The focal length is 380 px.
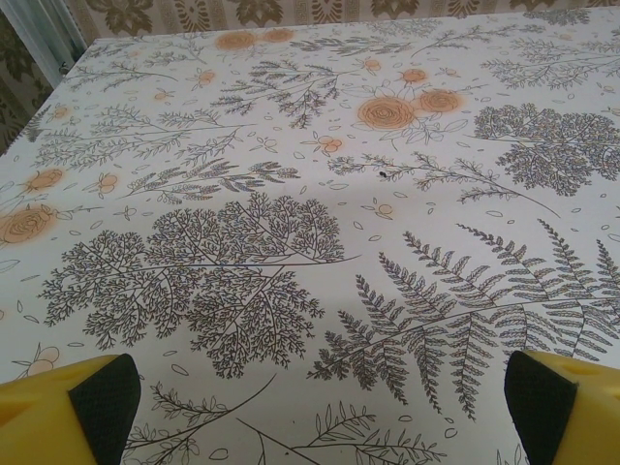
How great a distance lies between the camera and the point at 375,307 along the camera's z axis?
17.6cm

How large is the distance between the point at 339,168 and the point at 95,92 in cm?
23.0

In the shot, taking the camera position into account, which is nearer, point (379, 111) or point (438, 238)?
point (438, 238)

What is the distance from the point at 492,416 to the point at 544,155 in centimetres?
16.6

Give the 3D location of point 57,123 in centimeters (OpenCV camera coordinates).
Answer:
(-19.9, -8.5, 29.1)

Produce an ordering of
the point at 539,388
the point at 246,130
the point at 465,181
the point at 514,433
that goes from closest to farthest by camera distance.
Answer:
the point at 539,388, the point at 514,433, the point at 465,181, the point at 246,130

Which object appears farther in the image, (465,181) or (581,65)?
(581,65)

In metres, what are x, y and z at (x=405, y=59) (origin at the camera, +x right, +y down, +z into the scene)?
(0.078, -0.146, 0.316)

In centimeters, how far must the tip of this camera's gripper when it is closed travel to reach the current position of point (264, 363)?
7.6

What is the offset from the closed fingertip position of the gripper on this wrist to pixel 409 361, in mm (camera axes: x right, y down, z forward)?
(39, 20, 65)

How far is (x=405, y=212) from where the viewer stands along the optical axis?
0.211 metres

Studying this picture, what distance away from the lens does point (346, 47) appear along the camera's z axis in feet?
1.101

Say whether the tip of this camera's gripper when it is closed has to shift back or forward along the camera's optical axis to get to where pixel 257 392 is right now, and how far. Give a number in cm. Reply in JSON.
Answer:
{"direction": "forward", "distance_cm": 6.1}

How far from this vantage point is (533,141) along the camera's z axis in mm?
241

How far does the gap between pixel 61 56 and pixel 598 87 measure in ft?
1.632

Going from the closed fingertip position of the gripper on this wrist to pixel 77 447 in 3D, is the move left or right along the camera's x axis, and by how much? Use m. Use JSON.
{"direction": "left", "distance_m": 0.047}

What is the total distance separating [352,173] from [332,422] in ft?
0.464

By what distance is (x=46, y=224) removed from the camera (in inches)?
8.78

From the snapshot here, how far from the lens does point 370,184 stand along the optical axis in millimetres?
226

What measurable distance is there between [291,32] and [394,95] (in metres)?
0.146

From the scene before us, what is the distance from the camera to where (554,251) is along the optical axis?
0.617 ft

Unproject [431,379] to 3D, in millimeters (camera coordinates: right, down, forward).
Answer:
(48, 60, 154)

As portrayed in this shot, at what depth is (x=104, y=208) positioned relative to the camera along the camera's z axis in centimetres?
22.8

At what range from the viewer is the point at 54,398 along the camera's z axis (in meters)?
0.068

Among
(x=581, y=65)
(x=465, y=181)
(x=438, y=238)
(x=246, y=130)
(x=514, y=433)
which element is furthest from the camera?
(x=581, y=65)
